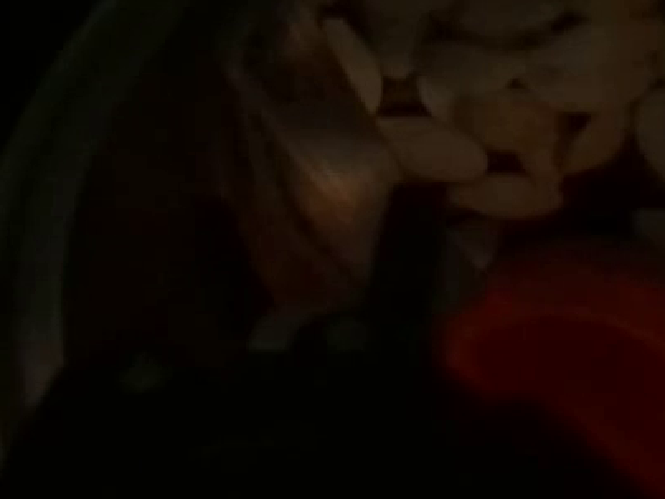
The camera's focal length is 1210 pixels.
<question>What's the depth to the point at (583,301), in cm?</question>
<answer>Looks like 21.2cm.</answer>
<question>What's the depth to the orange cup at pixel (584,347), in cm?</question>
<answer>Looks like 21.4cm.</answer>
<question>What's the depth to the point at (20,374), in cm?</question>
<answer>Looks like 16.2cm.</answer>
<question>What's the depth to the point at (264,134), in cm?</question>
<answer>Looks like 22.4cm.</answer>
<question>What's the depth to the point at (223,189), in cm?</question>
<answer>Looks like 23.3cm.</answer>
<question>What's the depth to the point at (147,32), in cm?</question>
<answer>Looks like 13.1cm.</answer>
